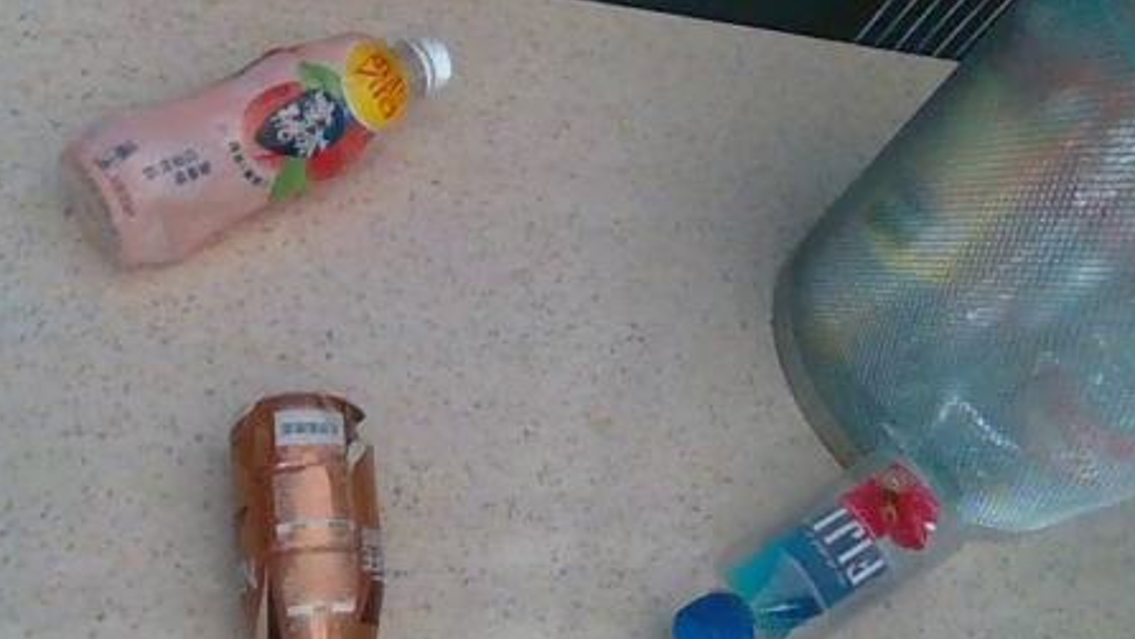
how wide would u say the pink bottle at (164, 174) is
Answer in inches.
Roughly 2.4 inches.
